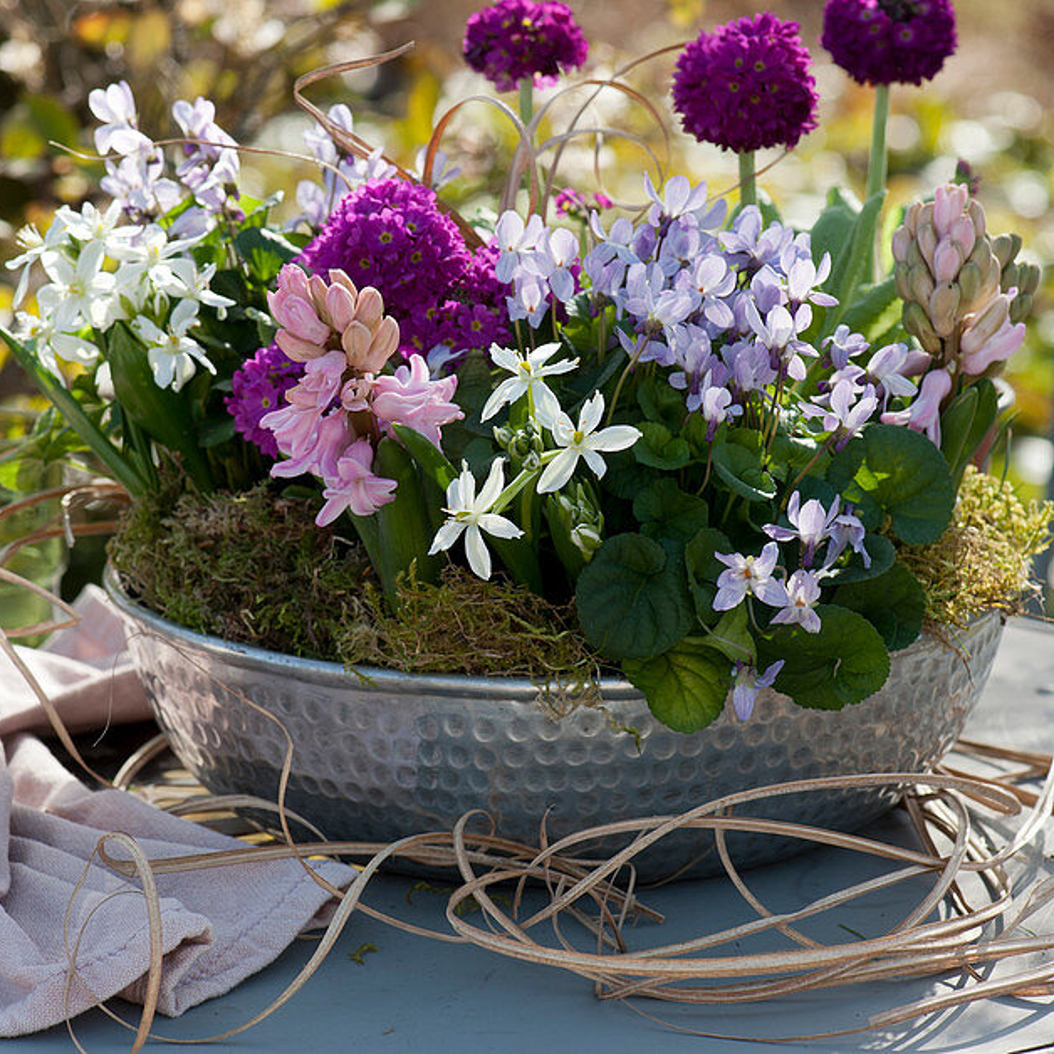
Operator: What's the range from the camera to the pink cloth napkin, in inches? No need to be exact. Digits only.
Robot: 28
